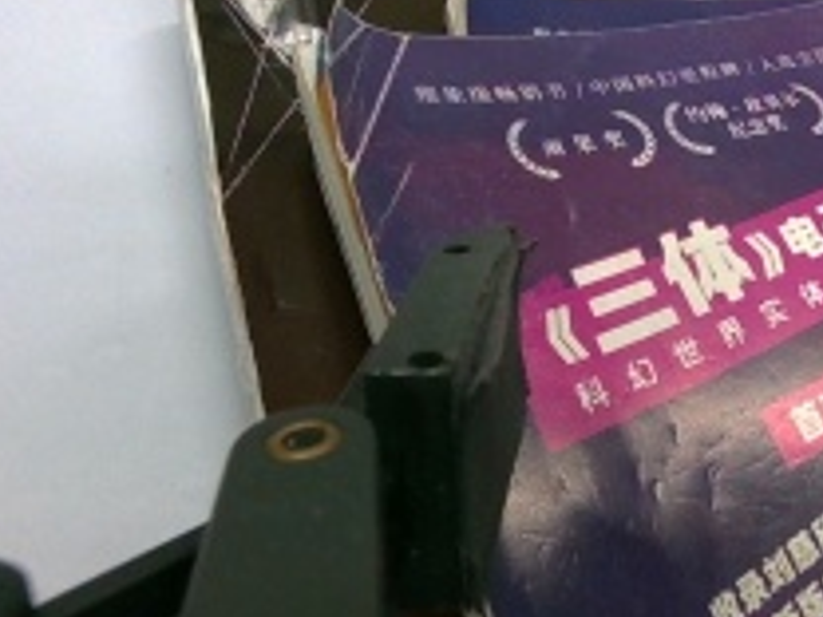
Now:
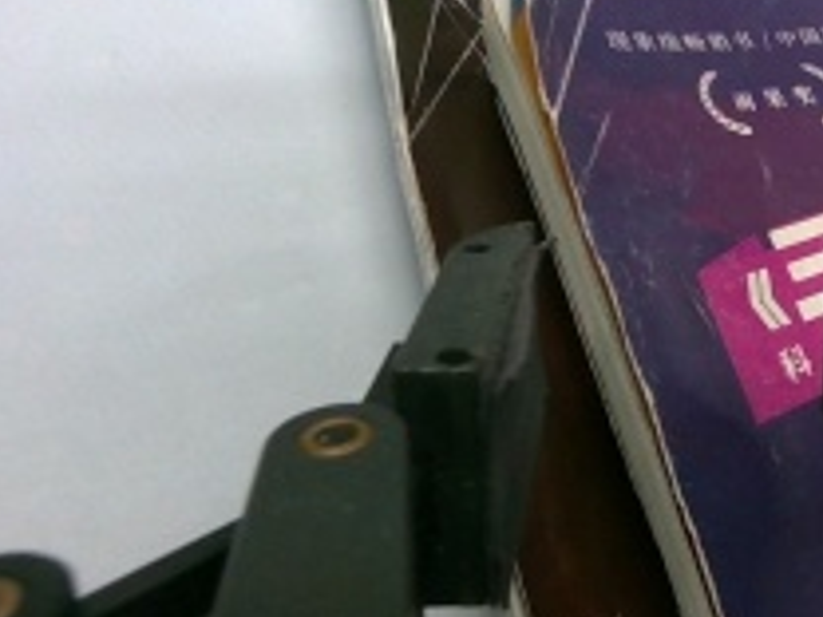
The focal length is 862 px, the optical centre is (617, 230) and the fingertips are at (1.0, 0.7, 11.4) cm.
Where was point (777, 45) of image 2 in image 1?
[590, 93]
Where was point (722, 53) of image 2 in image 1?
[533, 103]
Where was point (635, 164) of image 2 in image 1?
[435, 210]
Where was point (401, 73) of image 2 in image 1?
[216, 133]
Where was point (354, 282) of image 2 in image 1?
[166, 343]
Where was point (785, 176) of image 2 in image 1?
[590, 216]
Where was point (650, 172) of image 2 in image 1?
[451, 217]
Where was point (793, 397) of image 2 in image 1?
[586, 428]
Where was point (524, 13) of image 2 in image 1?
[324, 72]
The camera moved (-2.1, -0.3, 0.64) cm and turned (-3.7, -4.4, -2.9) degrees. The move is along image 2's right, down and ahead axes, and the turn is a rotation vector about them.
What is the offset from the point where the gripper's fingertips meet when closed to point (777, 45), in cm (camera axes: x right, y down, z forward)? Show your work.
In image 1: (590, 93)
Lens distortion: small
Without the rotation = (590, 93) rotated by (3.7, 4.4, 2.9) degrees = (665, 36)
Disparity in x = 665 - 777 = -112 px
Pixels from centre = 665 - 617 = 48 px
Depth = (focal length · move right - pixels from centre · move ahead) / disparity = (862 · (-2.1) - 48 · 0.64) / (-112) = (-1810.2 - 30.72) / (-112) = -1840.92 / (-112) = 16.4 cm
Right of the camera = (x - centre x) · depth / focal length = (777 - 617) · 16.4 / 862 = 3.0 cm
Down from the camera = (y - centre y) · depth / focal length = (45 - 230) · 16.4 / 862 = -3.5 cm
Offset = (right, down, depth) - fingertips = (3.0, -3.5, 16.4) - (1.0, 0.7, 11.4) = (2.0, -4.2, 5.0) cm
Would the fingertips close on that exact spot? no
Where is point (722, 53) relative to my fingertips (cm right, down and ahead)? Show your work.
In image 1: (533, 103)
Lens distortion: small
Without the rotation = (533, 103) rotated by (3.7, 4.4, 2.9) degrees = (607, 44)
Disparity in x = 607 - 722 = -115 px
Pixels from centre = 607 - 617 = -10 px
Depth = (focal length · move right - pixels from centre · move ahead) / disparity = (862 · (-2.1) - (-10) · 0.64) / (-115) = (-1810.2 - (-6.4)) / (-115) = -1803.8 / (-115) = 15.7 cm
Right of the camera = (x - centre x) · depth / focal length = (722 - 617) · 15.7 / 862 = 1.9 cm
Down from the camera = (y - centre y) · depth / focal length = (53 - 230) · 15.7 / 862 = -3.2 cm
Offset = (right, down, depth) - fingertips = (1.9, -3.2, 15.7) - (1.0, 0.7, 11.4) = (0.9, -3.9, 4.3) cm
Would the fingertips close on that exact spot? no
